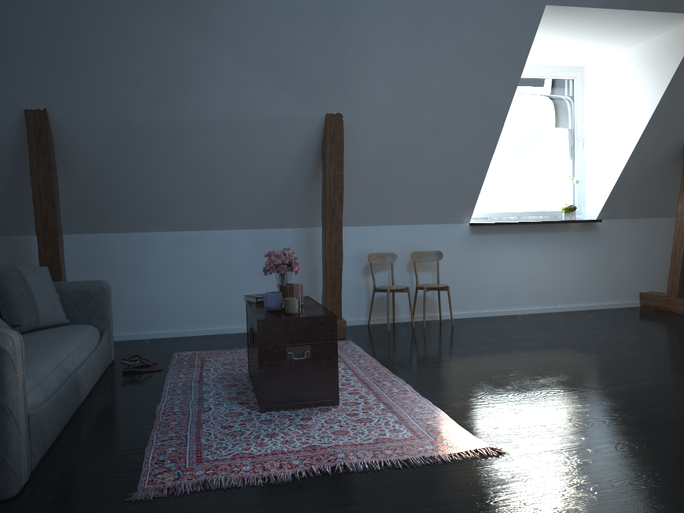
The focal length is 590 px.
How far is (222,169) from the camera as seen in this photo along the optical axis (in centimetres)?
495

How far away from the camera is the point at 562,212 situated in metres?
6.22

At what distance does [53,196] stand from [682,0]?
201 inches

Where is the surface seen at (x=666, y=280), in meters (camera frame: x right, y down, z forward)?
(3.55, 0.27, 6.48)

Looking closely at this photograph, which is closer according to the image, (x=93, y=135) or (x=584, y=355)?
(x=584, y=355)

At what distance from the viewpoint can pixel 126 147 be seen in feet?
15.2

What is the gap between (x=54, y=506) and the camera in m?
2.09

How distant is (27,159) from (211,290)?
6.01 ft

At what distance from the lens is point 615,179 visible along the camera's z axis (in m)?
5.93

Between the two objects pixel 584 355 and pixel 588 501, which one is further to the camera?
pixel 584 355

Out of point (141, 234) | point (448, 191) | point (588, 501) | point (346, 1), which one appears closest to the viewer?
point (588, 501)

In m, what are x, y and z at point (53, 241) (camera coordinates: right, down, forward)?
(-2.19, -0.11, 4.50)

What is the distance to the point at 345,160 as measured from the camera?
16.8ft

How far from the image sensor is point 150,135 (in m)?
4.61

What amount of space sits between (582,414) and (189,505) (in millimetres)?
1925

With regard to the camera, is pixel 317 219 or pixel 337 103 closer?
pixel 337 103

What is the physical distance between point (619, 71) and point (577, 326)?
256 centimetres

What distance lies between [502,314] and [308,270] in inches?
81.2

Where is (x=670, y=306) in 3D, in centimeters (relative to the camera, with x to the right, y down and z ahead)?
(332, 50, 598)

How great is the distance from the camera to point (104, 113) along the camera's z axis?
14.5 ft

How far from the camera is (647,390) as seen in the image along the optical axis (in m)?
3.30

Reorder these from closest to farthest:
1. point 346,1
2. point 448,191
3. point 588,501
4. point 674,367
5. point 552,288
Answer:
point 588,501 → point 674,367 → point 346,1 → point 448,191 → point 552,288

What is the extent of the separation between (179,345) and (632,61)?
16.1ft
